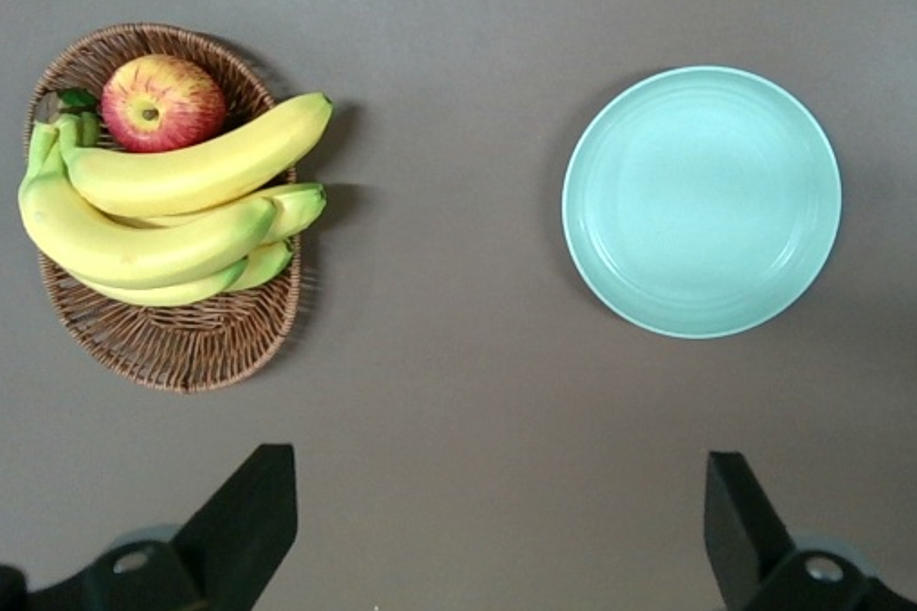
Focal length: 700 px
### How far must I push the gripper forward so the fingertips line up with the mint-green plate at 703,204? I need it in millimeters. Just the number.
363

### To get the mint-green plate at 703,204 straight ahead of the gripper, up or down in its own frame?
up

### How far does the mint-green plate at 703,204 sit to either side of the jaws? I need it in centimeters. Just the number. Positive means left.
-12.7

